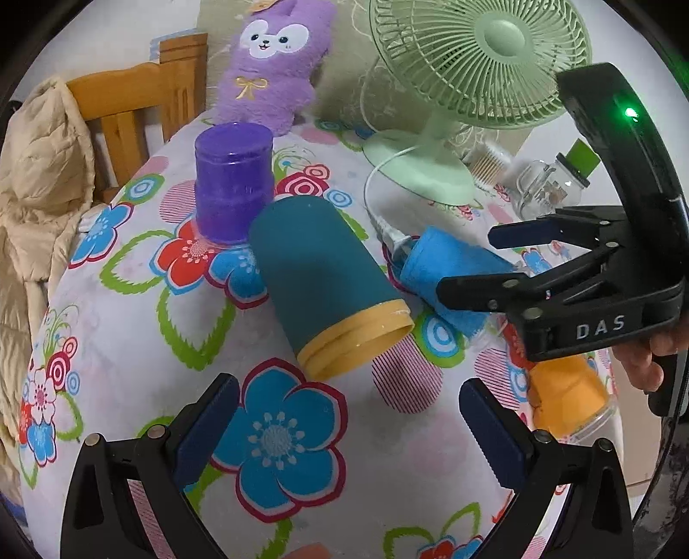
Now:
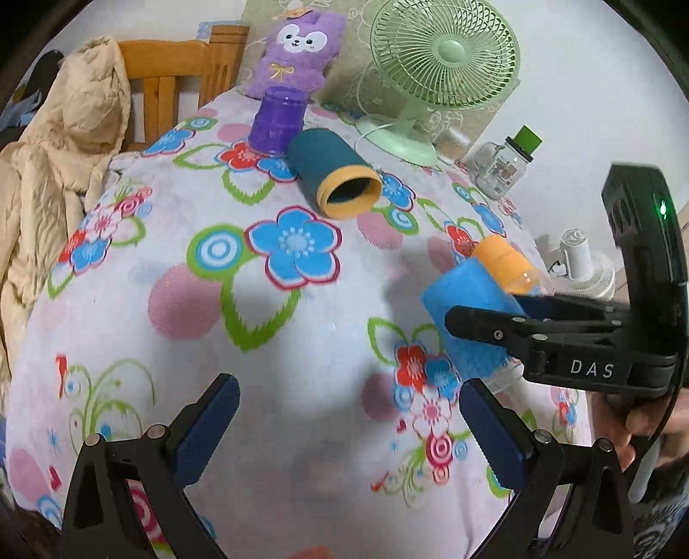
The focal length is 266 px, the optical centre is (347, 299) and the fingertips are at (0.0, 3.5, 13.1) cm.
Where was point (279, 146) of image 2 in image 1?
[236, 232]
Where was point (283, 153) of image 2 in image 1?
[246, 241]
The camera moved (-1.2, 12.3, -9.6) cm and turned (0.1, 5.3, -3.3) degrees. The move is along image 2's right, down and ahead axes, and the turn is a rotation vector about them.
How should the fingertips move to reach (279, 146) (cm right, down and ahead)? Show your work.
Same point in image 1: (236, 232)
Lens distortion: too large to triangulate
Estimated depth ≈ 25.9 cm
Right of the camera ≈ -7.8 cm
Down from the camera ≈ -17.5 cm
From the fingertips = (right, down, depth) − fingertips = (-7.8, -17.5, 25.9) − (0.0, 3.5, 13.1) = (-7.8, -21.0, 12.8) cm
Between the fingers? no
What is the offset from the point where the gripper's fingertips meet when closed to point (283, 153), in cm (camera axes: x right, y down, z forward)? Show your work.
Same point in image 1: (246, 241)
Lens distortion: too large to triangulate
Estimated depth ≈ 26.9 cm
Right of the camera ≈ -7.5 cm
Down from the camera ≈ -17.0 cm
From the fingertips = (right, down, depth) − fingertips = (-7.5, -17.0, 26.9) − (0.0, 3.5, 13.1) = (-7.5, -20.5, 13.8) cm
Between the fingers? no
